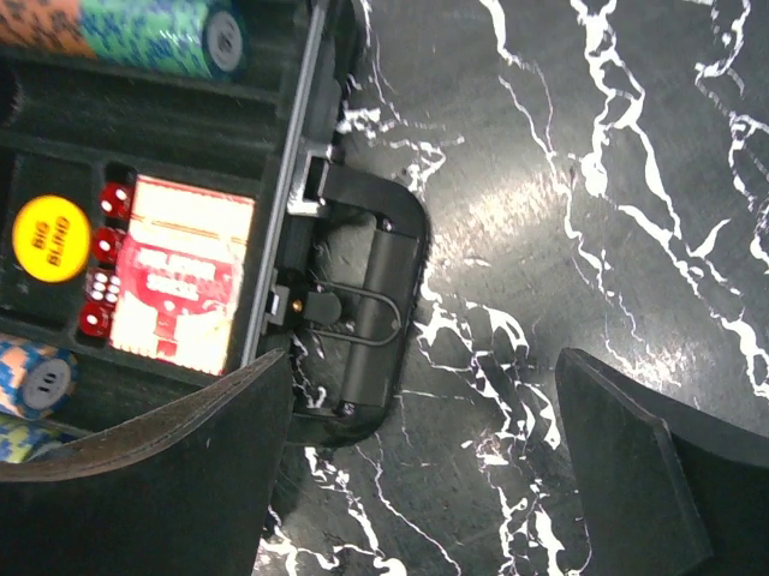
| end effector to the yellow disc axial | 0.123 m |
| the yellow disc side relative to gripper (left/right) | left |
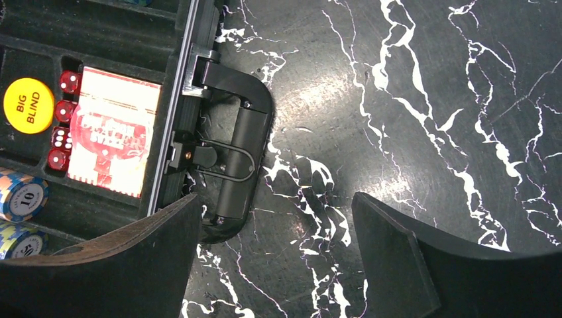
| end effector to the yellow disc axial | 0.128 m |
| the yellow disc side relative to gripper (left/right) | left |
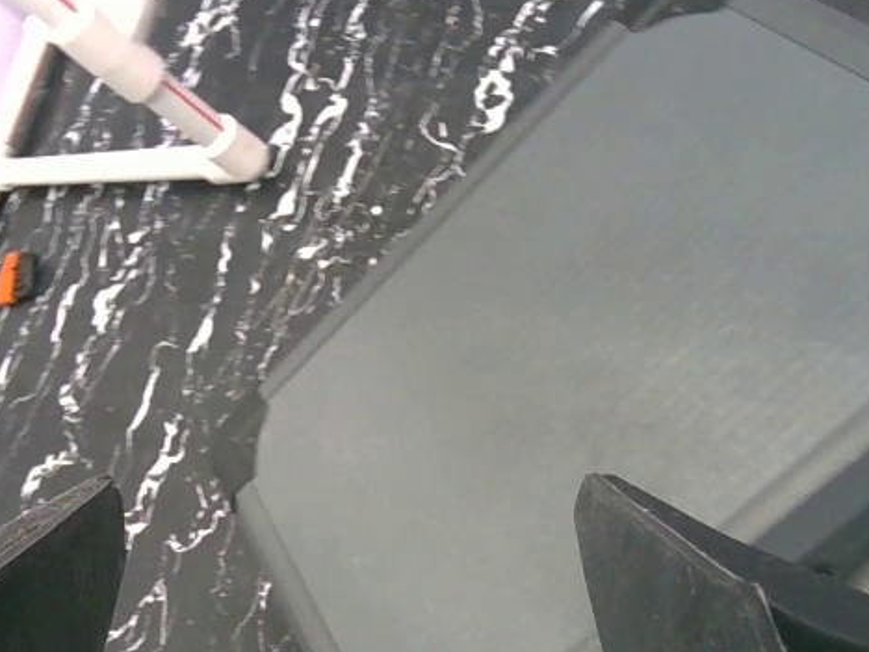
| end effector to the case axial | 0.122 m |
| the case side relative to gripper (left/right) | right |
